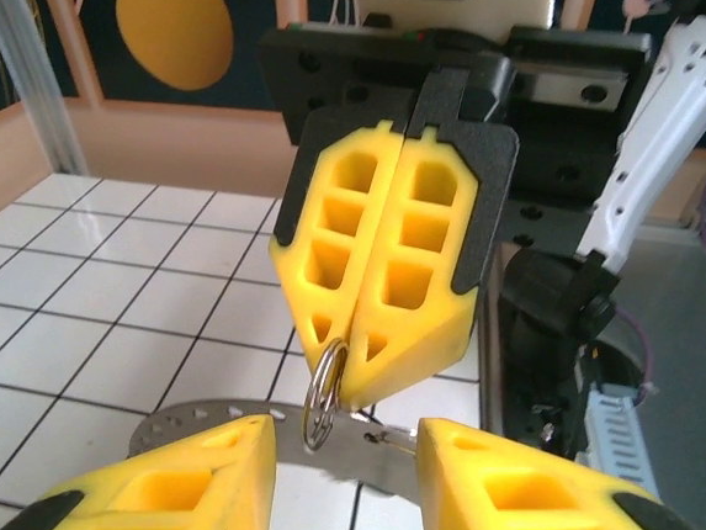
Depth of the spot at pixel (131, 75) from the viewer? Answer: 0.746 meters
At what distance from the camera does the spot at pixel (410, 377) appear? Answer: 0.119 meters
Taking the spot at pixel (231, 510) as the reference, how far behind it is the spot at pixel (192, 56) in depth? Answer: 0.648 meters
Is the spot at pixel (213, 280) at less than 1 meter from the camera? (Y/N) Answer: Y
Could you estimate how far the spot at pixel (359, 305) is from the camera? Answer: 0.111 meters
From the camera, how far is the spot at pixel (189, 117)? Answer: 0.771 meters
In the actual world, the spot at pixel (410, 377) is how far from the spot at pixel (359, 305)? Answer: 0.024 meters
